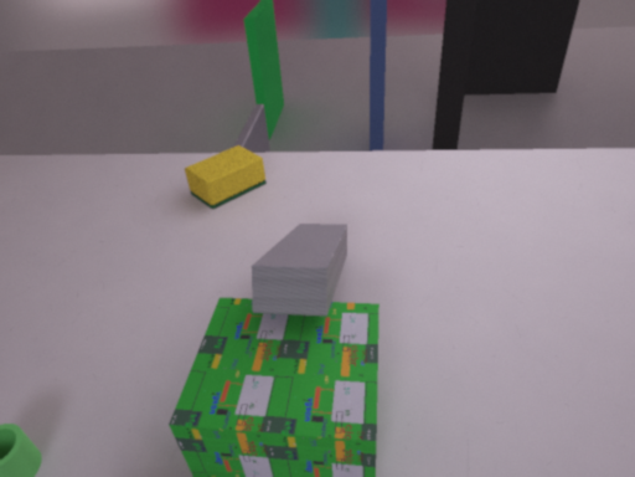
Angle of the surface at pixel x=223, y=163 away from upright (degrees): 90°
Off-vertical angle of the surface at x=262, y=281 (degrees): 27°
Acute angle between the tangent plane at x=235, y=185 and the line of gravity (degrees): 1°
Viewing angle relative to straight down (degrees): 53°
